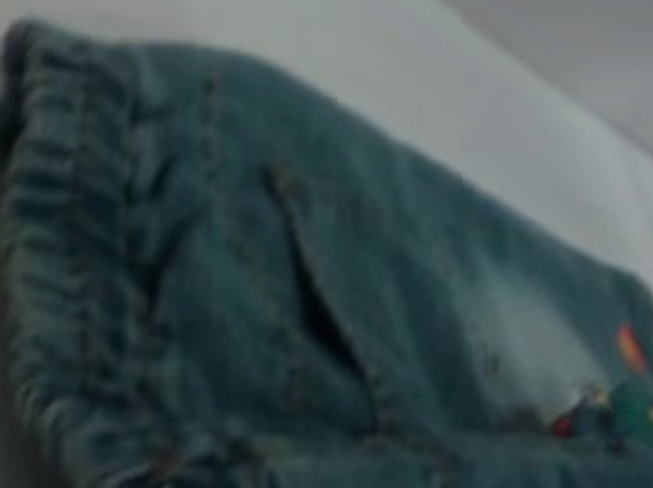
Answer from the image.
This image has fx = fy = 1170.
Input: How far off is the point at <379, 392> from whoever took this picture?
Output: 0.357 m.
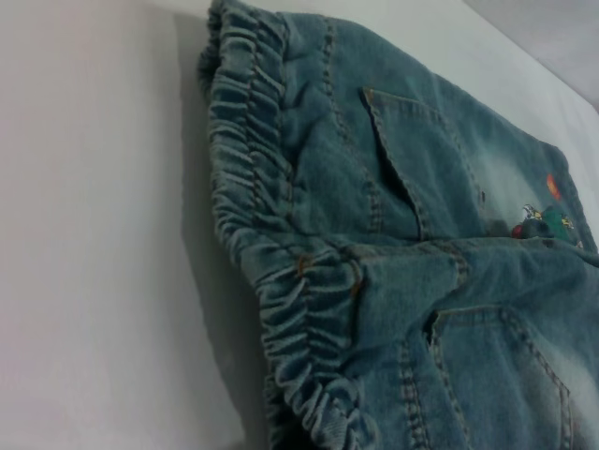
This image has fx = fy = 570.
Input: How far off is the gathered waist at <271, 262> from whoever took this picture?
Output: 0.199 m.
